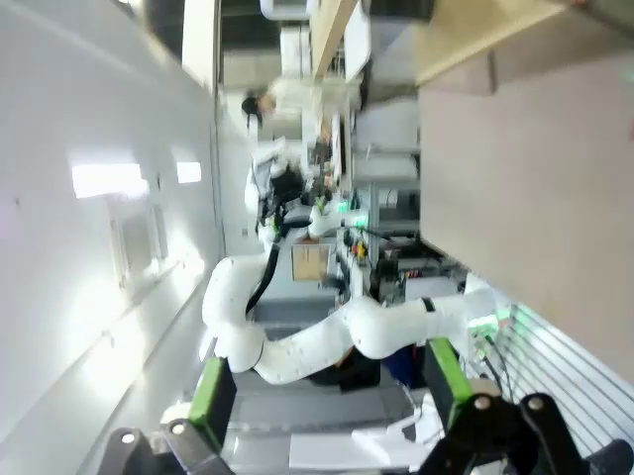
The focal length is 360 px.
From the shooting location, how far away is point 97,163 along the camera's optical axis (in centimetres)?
215.2

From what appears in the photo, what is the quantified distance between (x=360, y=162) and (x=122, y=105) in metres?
2.009

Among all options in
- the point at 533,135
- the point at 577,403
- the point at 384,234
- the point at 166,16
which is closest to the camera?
the point at 533,135

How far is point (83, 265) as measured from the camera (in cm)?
200.1

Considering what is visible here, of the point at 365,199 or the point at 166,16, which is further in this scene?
the point at 166,16

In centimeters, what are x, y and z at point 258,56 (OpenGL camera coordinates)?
(-93.8, 298.2, -507.4)

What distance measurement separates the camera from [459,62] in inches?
15.76

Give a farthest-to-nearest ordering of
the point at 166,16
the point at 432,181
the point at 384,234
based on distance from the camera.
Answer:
the point at 166,16, the point at 384,234, the point at 432,181

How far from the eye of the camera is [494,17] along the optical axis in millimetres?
293

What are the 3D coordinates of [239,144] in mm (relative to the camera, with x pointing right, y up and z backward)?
(-1215, 1553, -5328)

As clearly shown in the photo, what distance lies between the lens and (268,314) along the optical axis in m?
5.421

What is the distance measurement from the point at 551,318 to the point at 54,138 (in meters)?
2.379

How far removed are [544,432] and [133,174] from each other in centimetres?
316.7

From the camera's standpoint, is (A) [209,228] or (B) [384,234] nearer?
(B) [384,234]

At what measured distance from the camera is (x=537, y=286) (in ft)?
1.631

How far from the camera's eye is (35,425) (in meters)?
1.275

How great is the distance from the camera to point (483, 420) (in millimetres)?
88

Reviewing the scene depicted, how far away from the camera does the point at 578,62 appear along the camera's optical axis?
0.340 metres

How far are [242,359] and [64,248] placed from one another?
1.664m

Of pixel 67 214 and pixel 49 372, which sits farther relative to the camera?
pixel 67 214

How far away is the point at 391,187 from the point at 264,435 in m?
2.498

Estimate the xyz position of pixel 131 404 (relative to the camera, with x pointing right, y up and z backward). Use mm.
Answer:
(-1494, -1287, -2392)

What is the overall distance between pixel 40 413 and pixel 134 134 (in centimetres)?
230.6
